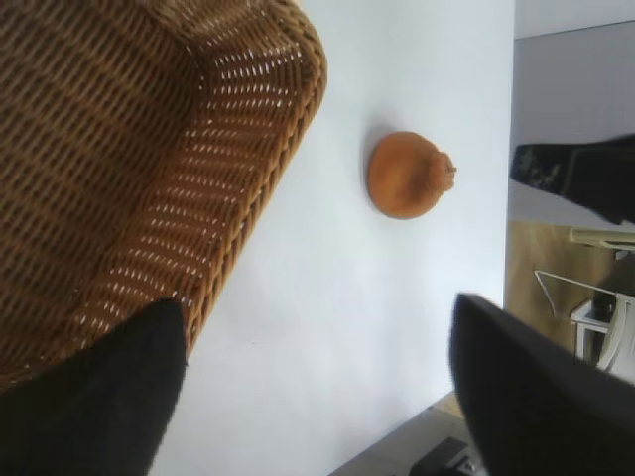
(1) Which is farther out, the surface at (159, 116) or the surface at (618, 53)?
Solution: The surface at (618, 53)
(2) whats closer to the camera the surface at (247, 207) or the surface at (227, 367)
Solution: The surface at (247, 207)
(3) Distance from the surface at (257, 244) to the surface at (582, 392)?
Solution: Roughly 0.37 meters
(4) I want to know how far the surface at (582, 392) is from the camera.
Solution: Roughly 0.08 meters
(5) closer one? the surface at (580, 285) / the surface at (257, 244)
Solution: The surface at (257, 244)
